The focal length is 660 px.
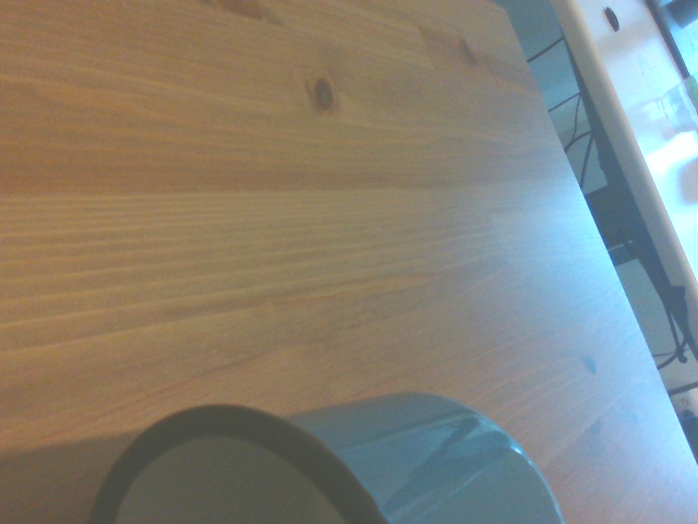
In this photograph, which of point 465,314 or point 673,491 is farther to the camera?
point 673,491

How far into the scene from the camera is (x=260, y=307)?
0.223 meters

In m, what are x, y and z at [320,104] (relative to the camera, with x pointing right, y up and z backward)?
(-0.011, 0.074, -0.295)

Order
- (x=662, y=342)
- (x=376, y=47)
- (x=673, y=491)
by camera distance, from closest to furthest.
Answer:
(x=376, y=47) → (x=673, y=491) → (x=662, y=342)

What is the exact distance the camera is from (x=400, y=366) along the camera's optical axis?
271mm

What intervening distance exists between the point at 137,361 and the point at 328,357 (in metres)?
0.078

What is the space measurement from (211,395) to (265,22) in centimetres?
16.9

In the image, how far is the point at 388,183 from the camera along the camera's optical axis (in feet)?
1.034

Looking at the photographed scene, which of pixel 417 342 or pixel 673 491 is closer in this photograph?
pixel 417 342

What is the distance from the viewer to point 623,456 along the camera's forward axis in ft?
1.329

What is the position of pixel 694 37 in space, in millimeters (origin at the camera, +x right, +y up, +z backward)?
(656, 438, -1252)

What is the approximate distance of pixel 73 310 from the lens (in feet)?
0.568

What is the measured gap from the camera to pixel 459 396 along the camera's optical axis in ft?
0.969

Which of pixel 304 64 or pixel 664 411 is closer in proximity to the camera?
pixel 304 64

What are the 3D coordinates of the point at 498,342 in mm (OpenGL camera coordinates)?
(79, -37, -340)

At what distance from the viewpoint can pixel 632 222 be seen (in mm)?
684

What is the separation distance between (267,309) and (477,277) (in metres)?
0.156

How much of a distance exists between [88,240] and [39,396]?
0.046m

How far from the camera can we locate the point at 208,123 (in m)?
0.237

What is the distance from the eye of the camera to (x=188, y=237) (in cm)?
21.1

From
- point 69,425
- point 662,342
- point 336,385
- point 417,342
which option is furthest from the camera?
point 662,342

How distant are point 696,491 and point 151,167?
1.509 feet

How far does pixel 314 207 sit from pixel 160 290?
0.285 feet
